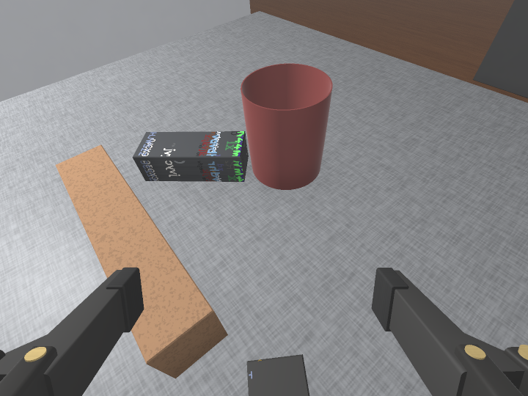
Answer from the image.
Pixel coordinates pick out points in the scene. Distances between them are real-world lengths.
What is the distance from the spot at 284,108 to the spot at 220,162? around 10.1 centimetres
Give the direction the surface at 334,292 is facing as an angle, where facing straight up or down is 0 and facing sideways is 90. around 0 degrees
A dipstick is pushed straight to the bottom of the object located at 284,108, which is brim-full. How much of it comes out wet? around 9.6 centimetres
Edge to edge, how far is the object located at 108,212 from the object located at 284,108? around 12.1 centimetres
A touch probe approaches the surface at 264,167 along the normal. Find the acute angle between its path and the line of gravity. around 89 degrees
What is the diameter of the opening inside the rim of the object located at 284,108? around 8.4 centimetres
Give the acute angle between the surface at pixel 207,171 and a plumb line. around 0 degrees
